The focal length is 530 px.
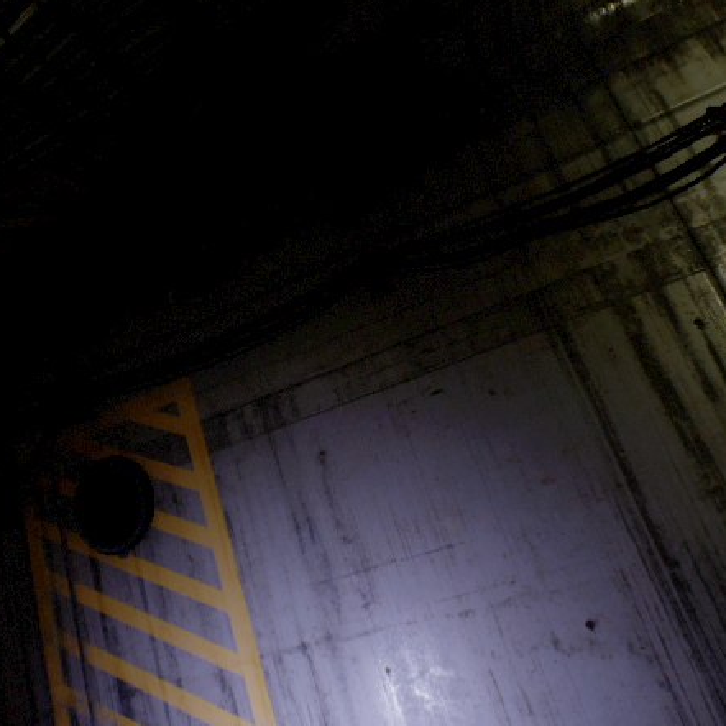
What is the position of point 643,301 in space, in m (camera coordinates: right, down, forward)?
(1.87, -0.43, 3.69)

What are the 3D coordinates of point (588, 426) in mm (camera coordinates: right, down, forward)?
(1496, 410, 3697)

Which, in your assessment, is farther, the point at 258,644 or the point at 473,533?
the point at 258,644

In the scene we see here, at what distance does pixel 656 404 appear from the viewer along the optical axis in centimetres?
361

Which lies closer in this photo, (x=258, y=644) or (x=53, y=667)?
(x=258, y=644)

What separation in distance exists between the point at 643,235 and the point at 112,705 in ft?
18.1

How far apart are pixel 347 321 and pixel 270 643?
2.54 metres

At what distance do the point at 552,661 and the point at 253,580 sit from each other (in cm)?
216

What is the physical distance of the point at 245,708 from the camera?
4.10 meters

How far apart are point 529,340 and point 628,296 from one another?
0.70 metres

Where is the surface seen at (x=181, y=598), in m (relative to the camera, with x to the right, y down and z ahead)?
(-1.51, 1.92, 4.33)

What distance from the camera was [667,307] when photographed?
12.0 feet

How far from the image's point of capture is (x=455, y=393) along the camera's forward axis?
394cm

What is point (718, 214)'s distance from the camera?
11.9 ft

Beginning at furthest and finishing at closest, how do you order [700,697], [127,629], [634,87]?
[127,629], [634,87], [700,697]

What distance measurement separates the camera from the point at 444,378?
3.97 metres

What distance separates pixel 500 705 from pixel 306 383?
99.8 inches

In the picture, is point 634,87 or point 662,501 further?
point 634,87

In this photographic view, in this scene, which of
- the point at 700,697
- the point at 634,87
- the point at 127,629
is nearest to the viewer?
the point at 700,697

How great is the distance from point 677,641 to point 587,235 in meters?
2.63

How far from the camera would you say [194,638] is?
4.27m

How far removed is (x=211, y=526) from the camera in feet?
14.2

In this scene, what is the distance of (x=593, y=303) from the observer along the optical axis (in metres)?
3.77
